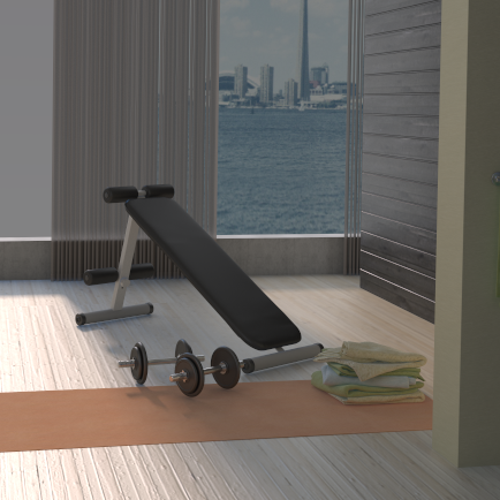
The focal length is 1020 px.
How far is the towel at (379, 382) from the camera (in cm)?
424.0
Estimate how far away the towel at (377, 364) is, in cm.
425.3
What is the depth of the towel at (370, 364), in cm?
422.9
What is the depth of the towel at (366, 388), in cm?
422.0
